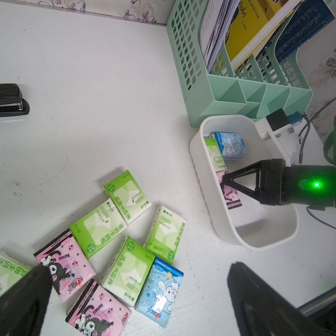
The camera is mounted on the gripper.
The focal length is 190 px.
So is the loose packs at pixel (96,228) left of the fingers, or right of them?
Left.
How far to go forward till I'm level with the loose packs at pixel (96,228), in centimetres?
15.2 centimetres.
